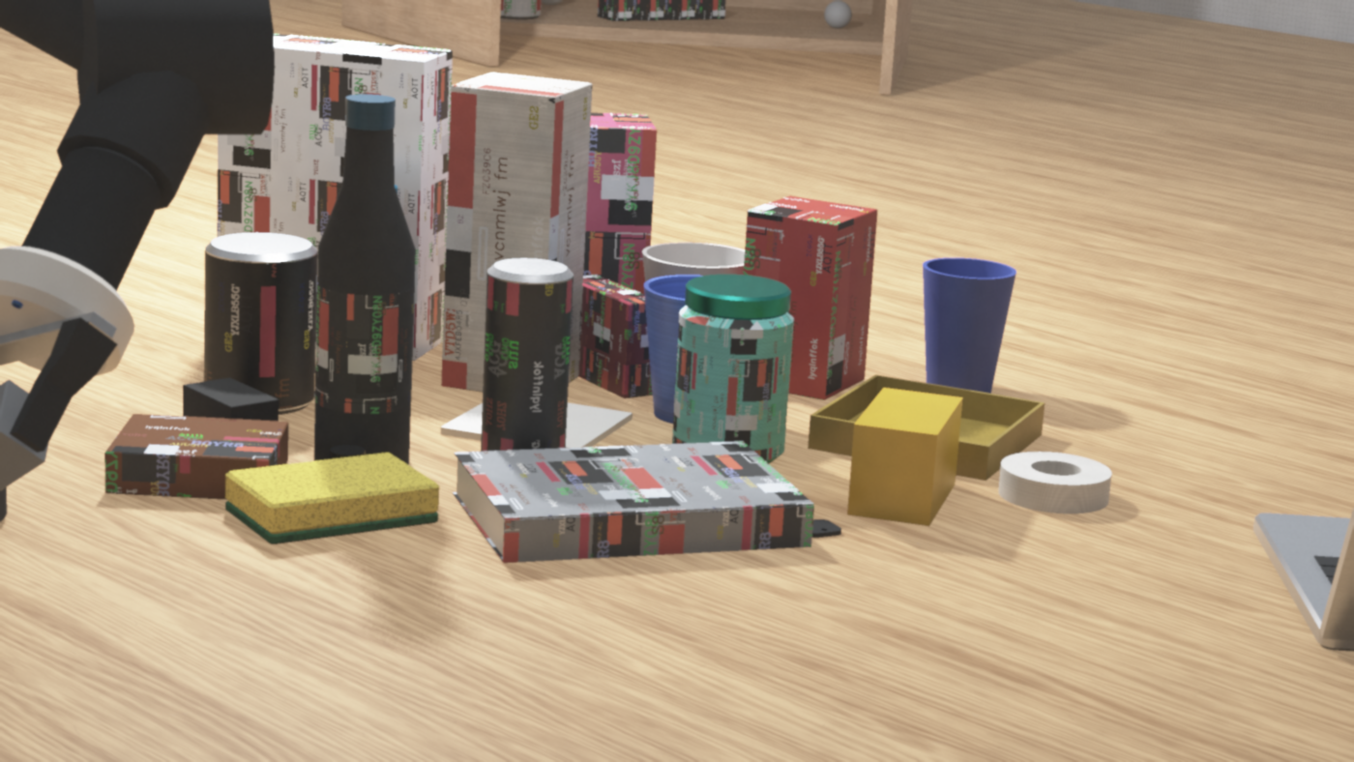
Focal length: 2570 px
Would the book at [630, 501] be more than 0.7 meters from the camera in this shot? Reply YES or NO.
=> YES
Tell me the distance from the camera to pixel [1143, 346]. Use m. Answer in a sentence.
=> From the viewpoint of this photo, pixel [1143, 346] is 2.03 meters away.
How far back from the lens is the cup at [964, 320] (m)? Answer in a sentence.
=> The distance between the lens and the cup at [964, 320] is 1.83 meters.
Pixel [586, 475] vs pixel [737, 231], which is nearer the lens? Answer in a sentence.
=> Looking at pixel [586, 475] and pixel [737, 231], the camera sits closer to pixel [586, 475].
The can at [262, 314] — depth (m)? Answer in a sentence.
=> The camera is separated from the can at [262, 314] by 1.69 meters.
How far off is the box at [511, 200] from whoever took this picture (m)? Answer in a sentence.
=> From the viewpoint of this photo, the box at [511, 200] is 1.75 meters away.
Given 0.7 meters, is pixel [539, 296] nearer the camera than that? Reply YES or NO.
=> NO
